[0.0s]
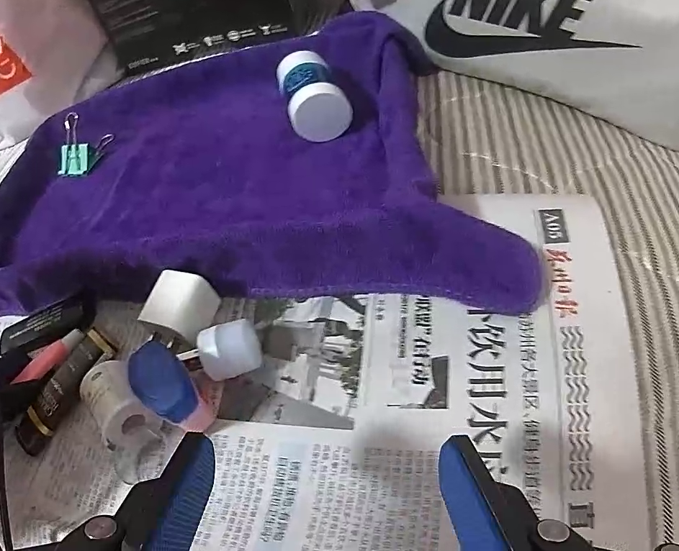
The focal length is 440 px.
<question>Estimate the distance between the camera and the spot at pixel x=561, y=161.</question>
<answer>23.4 cm</answer>
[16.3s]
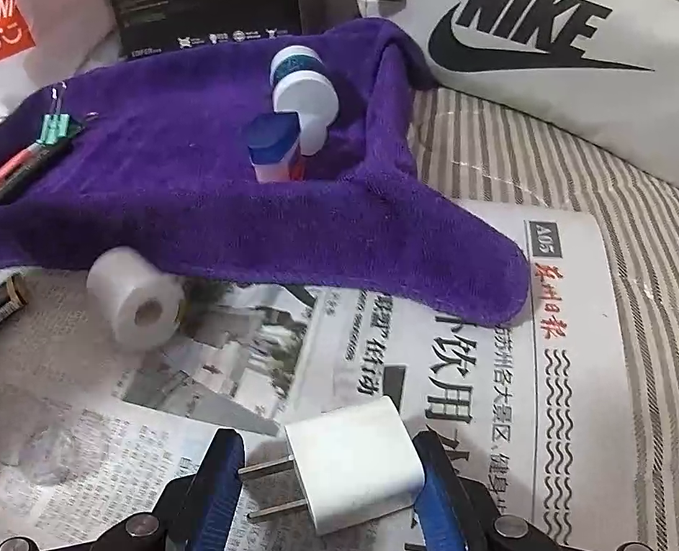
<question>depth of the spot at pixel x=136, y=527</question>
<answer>6.7 cm</answer>
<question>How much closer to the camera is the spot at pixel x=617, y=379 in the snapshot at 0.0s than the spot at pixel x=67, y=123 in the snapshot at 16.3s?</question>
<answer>14.0 cm</answer>
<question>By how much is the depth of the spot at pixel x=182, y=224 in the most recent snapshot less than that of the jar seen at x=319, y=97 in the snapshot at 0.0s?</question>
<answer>7.9 cm</answer>
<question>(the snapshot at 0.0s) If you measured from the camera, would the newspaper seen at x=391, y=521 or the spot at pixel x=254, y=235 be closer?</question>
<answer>The newspaper seen at x=391, y=521</answer>
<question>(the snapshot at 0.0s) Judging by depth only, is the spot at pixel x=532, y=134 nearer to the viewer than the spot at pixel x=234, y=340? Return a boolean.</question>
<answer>False</answer>
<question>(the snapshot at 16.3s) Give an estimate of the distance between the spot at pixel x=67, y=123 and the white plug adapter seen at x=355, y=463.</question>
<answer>33.4 cm</answer>
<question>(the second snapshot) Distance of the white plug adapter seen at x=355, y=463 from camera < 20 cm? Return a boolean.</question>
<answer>True</answer>
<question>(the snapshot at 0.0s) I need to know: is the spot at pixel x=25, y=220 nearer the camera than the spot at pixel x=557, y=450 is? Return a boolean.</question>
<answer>False</answer>
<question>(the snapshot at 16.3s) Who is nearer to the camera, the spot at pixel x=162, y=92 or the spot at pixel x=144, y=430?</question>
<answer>The spot at pixel x=144, y=430</answer>
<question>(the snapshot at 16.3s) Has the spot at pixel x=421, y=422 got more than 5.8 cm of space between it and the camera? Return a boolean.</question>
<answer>True</answer>
